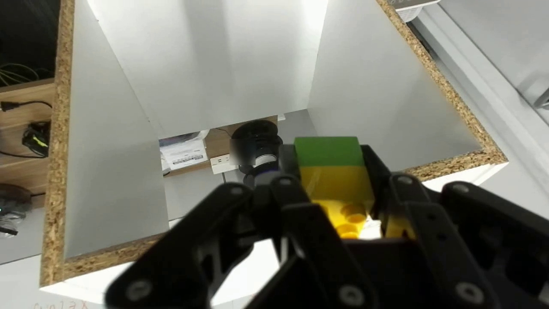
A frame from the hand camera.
which one is more distant the surface at x=348, y=231 or the surface at x=367, y=46
A: the surface at x=348, y=231 B: the surface at x=367, y=46
-> B
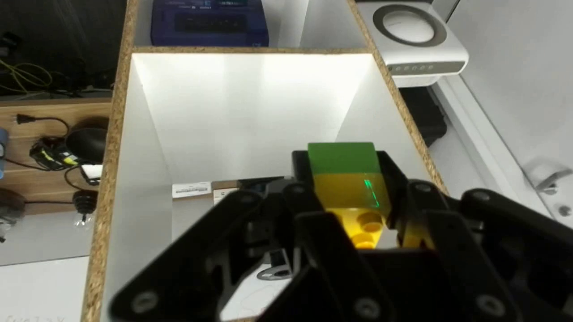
which one is more distant the surface at x=551, y=120 or the surface at x=65, y=110
A: the surface at x=551, y=120 B: the surface at x=65, y=110
-> A
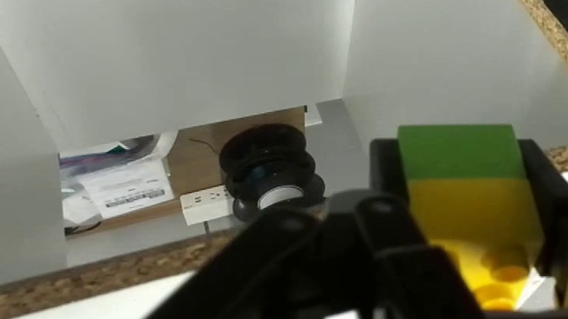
which one is more distant the surface at x=95, y=220 or the surface at x=18, y=63
A: the surface at x=95, y=220 B: the surface at x=18, y=63
-> A
